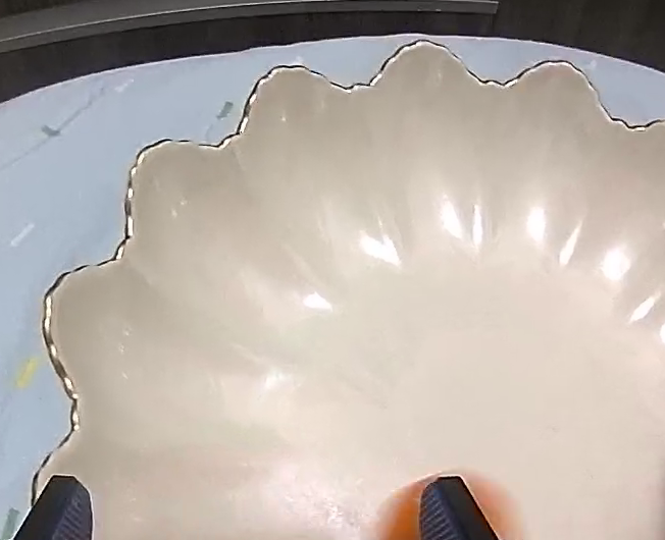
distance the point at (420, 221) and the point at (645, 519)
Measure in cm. 15
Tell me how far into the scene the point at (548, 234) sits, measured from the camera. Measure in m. 0.26
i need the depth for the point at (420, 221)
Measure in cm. 26
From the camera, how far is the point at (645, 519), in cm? 20
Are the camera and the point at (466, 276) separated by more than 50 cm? No.
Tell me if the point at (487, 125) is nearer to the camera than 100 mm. No.
